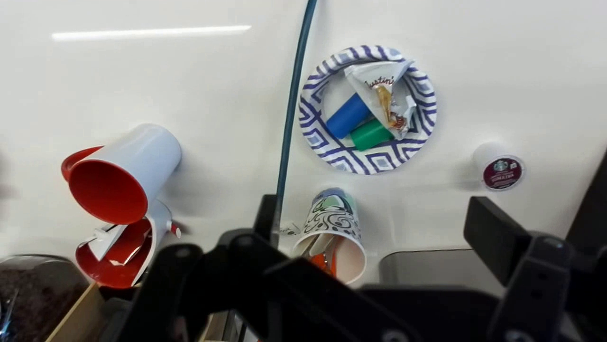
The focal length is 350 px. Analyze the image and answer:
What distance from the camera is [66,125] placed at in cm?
48.0

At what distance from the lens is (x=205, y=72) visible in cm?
41.5

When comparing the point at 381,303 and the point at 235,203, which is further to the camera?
the point at 235,203

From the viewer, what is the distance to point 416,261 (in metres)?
0.506

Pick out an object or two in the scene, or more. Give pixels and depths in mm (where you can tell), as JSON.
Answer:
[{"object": "purple-patterned round paper plate", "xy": [310, 118], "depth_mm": 401}, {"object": "dark teal cable", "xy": [290, 104]}, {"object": "swirl-patterned paper cup", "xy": [335, 216], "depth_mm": 408}, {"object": "white bench", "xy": [227, 85], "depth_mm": 421}]

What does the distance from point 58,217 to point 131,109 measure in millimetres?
271

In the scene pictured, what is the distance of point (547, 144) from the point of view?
41.1 centimetres

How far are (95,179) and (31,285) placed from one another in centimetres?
29.6

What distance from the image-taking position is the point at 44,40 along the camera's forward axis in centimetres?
41.9

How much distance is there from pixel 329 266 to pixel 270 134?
180mm

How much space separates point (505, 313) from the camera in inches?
2.97

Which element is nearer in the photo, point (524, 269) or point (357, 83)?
point (524, 269)

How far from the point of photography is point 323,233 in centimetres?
39.1

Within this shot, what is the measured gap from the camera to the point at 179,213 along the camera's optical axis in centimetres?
54.0

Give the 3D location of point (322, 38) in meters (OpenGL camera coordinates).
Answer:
(0.018, 0.146, -0.378)

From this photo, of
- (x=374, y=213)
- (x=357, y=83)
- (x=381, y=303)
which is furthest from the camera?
(x=374, y=213)

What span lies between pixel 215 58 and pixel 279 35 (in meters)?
0.081

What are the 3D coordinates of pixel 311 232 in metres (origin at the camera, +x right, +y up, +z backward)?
(0.006, -0.066, -0.382)
